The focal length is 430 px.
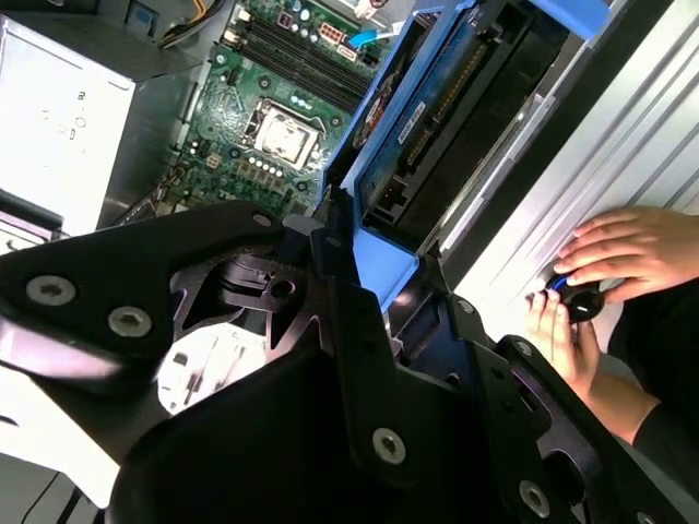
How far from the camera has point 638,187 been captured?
0.470 meters

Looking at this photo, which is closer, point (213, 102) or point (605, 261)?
point (213, 102)

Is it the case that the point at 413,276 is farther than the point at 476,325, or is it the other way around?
the point at 413,276

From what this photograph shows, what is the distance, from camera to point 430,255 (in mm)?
146

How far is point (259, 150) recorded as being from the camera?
1.402ft

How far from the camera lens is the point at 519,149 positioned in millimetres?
282

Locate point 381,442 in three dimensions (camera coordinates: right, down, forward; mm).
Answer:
(5, 28, 65)

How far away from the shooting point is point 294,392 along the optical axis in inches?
2.93

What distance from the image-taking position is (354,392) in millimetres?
71

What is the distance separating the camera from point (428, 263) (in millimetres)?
141

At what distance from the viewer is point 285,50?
15.04 inches

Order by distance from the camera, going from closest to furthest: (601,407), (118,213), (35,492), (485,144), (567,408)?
1. (567,408)
2. (485,144)
3. (118,213)
4. (601,407)
5. (35,492)

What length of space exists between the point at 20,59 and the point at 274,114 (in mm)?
198

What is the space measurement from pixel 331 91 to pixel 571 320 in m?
0.368

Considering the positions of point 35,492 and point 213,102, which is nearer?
point 213,102

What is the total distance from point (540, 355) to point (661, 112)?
1.461ft

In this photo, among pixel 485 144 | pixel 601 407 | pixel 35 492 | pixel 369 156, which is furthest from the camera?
pixel 35 492

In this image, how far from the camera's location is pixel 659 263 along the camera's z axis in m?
0.445

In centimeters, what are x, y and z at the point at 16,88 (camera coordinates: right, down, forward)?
(-20.8, -10.8, 26.9)

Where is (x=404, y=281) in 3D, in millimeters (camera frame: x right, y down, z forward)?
(19, 7, 144)

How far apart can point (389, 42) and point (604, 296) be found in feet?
1.189

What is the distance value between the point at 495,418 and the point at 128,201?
36.6 cm

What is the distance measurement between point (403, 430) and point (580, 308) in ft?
1.614
